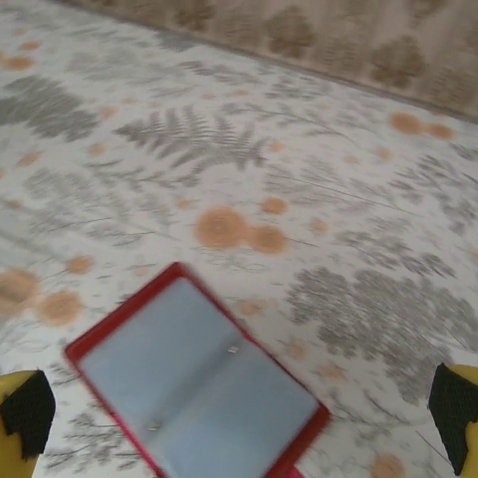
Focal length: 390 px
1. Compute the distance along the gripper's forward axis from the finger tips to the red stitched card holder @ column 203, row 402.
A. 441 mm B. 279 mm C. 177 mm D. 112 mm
D.
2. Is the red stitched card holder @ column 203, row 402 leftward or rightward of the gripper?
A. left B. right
A.
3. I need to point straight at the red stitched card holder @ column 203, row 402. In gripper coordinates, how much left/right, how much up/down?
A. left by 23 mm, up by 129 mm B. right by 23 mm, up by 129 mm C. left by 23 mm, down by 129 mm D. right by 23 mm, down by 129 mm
C.
